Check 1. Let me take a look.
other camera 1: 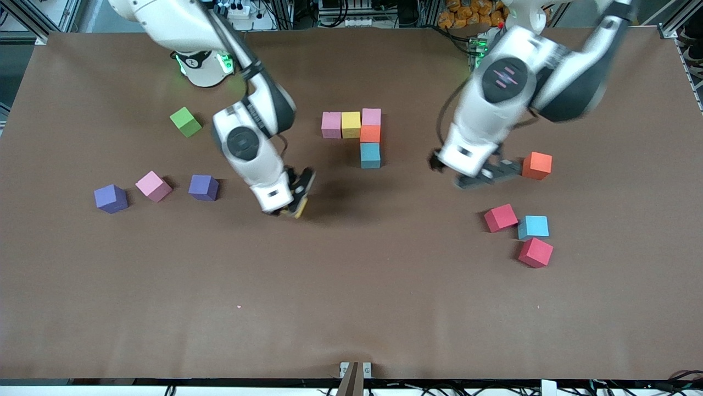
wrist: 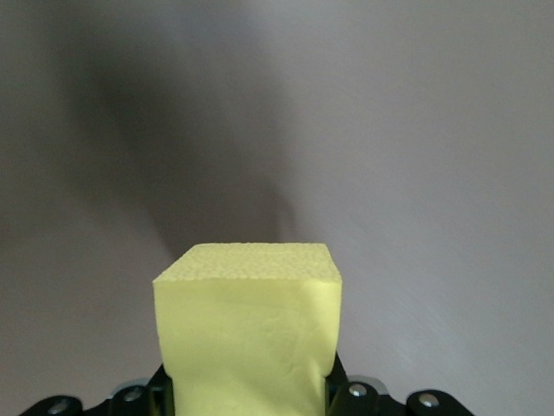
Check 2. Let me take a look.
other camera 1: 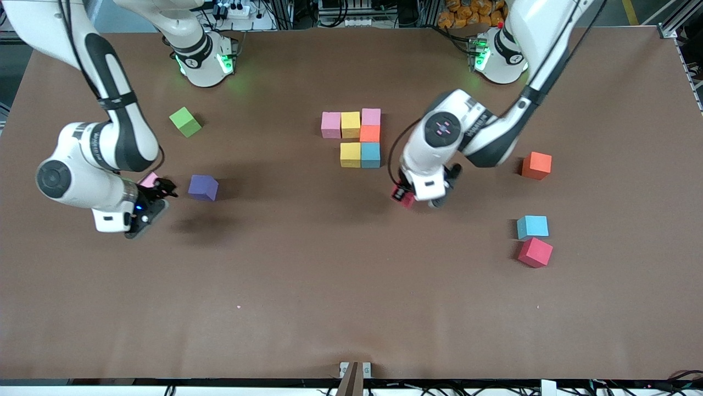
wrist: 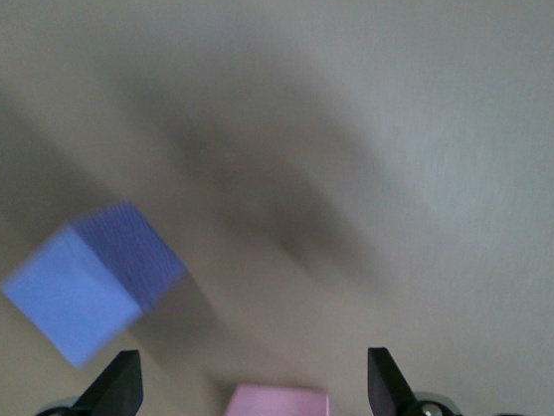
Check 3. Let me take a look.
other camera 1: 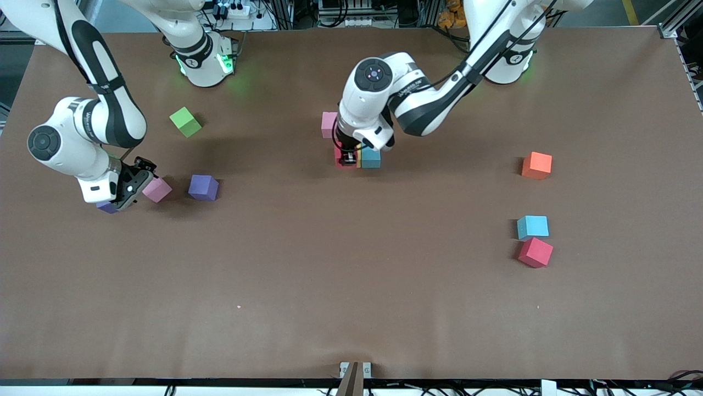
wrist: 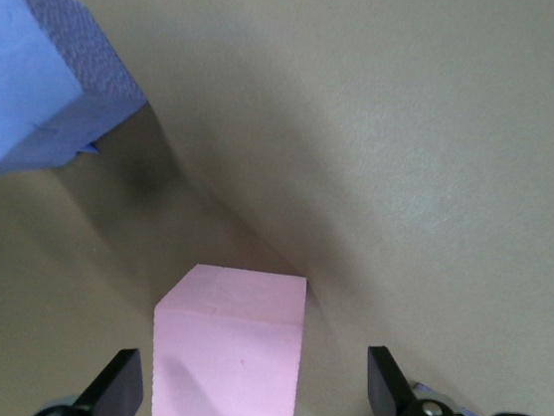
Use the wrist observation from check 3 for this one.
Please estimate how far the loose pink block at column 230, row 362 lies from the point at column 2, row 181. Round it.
That's roughly 0.17 metres.
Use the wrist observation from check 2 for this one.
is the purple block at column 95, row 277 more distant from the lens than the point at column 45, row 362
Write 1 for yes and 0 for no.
0
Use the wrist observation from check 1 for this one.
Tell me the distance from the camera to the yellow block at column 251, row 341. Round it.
Somewhere near 0.12 metres.
